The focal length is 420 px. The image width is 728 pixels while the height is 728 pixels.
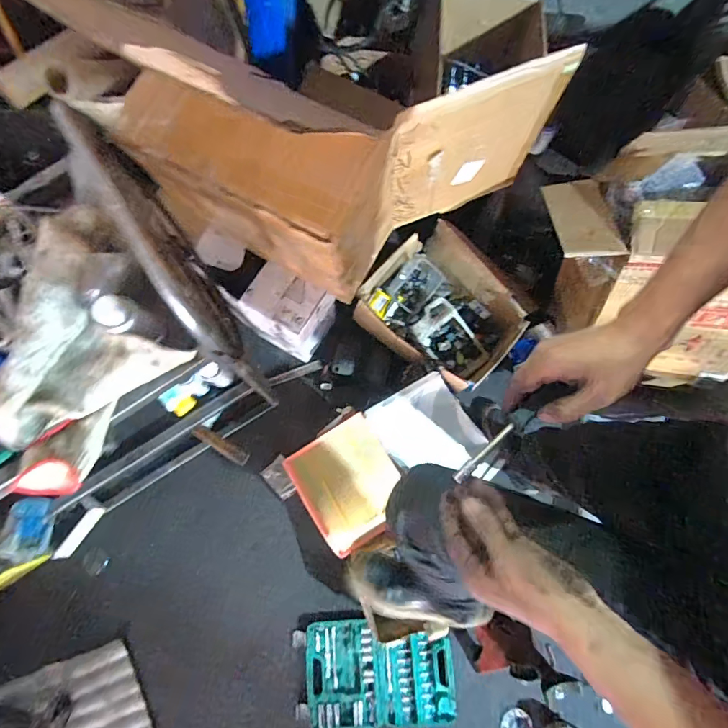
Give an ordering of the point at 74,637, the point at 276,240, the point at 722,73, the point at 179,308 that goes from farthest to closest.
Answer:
1. the point at 74,637
2. the point at 722,73
3. the point at 276,240
4. the point at 179,308

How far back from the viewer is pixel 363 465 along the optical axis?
3.786 ft

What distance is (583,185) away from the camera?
3.224 ft

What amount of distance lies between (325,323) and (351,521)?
1.885ft

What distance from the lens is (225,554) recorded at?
4.220ft

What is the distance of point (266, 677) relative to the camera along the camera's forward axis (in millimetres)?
1232

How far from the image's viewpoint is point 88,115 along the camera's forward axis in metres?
1.18

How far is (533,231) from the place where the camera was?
1422 millimetres

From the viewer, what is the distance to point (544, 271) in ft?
4.87

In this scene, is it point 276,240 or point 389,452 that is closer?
point 276,240

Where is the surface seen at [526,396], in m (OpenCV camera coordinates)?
(0.163, 0.030, 0.441)

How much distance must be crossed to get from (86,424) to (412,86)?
1.36 metres

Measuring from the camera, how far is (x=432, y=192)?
39.13 inches

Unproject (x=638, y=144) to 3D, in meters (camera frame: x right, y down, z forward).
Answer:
(0.652, -0.529, 1.011)

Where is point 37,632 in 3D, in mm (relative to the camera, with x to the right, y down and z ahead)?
(-924, 751, 1185)

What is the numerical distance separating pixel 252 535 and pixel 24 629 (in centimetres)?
66.6

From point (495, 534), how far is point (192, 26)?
1.22m

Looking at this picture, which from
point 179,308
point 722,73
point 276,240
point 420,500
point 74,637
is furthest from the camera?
point 74,637

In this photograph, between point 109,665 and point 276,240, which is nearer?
point 276,240

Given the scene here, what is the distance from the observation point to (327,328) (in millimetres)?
1313

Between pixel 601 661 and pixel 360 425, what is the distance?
33.55 inches

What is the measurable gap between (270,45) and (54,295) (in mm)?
902

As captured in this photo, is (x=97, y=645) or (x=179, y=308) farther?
(x=97, y=645)
